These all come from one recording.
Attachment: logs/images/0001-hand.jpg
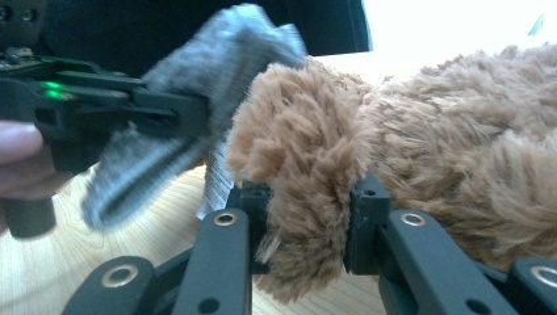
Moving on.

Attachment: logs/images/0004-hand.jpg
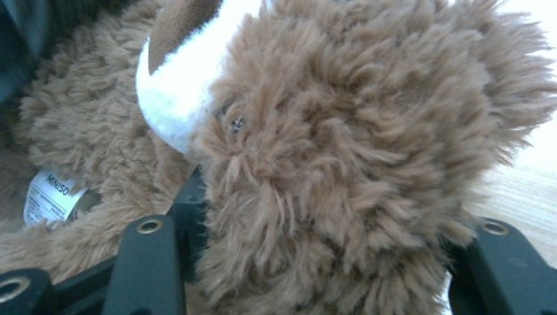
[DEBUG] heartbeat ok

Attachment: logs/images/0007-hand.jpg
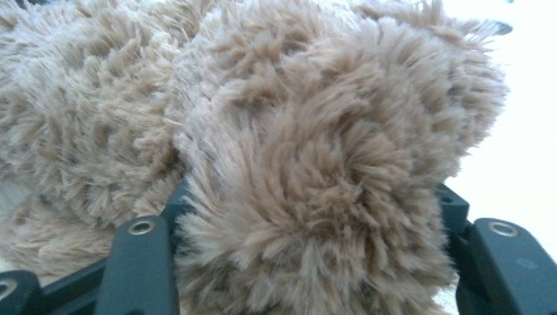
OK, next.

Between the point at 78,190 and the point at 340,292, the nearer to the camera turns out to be the point at 340,292.
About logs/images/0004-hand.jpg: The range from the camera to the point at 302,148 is 6.7cm.
